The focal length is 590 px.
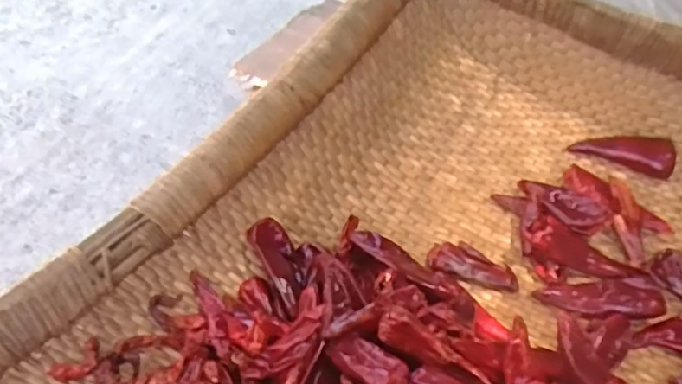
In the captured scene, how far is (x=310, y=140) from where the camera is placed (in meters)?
0.527

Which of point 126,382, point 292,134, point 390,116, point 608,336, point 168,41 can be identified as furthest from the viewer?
point 168,41

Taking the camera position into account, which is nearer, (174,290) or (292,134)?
(174,290)

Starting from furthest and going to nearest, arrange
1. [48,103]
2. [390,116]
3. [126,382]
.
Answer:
[48,103] → [390,116] → [126,382]

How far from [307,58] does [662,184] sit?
346 millimetres

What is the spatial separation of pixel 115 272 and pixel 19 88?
1123mm

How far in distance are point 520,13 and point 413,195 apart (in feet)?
0.677

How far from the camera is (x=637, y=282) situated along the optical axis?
47.9cm

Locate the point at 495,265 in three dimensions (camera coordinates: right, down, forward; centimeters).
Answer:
(12.8, 6.1, 49.2)

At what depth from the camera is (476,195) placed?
55.4 centimetres

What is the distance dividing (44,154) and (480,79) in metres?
0.953

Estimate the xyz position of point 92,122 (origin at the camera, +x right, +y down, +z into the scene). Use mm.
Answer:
(-543, -152, 1293)

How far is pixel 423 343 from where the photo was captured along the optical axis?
14.96 inches

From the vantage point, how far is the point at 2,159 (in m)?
1.174

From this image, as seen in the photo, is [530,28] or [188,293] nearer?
[188,293]

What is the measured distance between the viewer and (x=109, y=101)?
1.344 metres

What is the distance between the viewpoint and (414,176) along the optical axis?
56.5 cm

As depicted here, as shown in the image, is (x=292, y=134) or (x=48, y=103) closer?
(x=292, y=134)

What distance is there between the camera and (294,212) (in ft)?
1.679

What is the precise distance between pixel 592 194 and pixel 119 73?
47.42 inches

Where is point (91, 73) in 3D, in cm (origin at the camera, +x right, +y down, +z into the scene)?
(-60.0, -28.6, 142.5)

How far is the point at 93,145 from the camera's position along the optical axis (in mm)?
1238

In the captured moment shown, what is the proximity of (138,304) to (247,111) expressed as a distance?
0.569 feet
